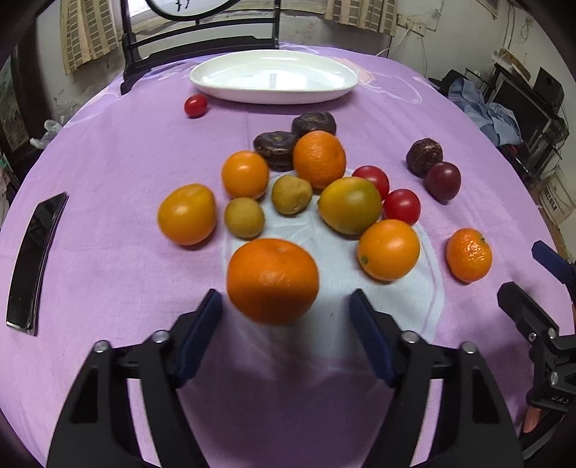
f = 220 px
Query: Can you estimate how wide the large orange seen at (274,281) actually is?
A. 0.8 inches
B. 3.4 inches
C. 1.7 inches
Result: C
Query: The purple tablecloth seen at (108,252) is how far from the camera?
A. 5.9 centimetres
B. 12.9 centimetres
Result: B
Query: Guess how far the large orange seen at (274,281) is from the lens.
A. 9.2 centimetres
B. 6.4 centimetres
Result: A
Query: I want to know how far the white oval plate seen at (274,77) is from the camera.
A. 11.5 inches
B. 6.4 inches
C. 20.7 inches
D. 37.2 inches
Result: A
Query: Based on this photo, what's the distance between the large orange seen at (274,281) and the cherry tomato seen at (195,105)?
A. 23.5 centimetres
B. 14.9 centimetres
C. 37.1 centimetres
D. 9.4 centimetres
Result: A
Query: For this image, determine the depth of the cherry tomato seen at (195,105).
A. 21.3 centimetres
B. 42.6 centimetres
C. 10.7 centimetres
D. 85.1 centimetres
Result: A
